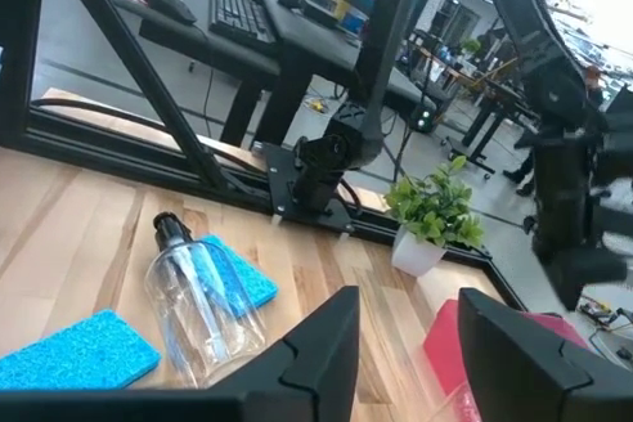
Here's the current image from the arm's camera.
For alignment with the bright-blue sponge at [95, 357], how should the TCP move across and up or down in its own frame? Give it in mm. You'd move 210 mm to the left and 137 mm down.
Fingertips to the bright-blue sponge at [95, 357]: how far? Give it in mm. The gap is 295 mm.
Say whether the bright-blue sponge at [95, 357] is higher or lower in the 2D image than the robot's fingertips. The bright-blue sponge at [95, 357] is lower in the 2D image.
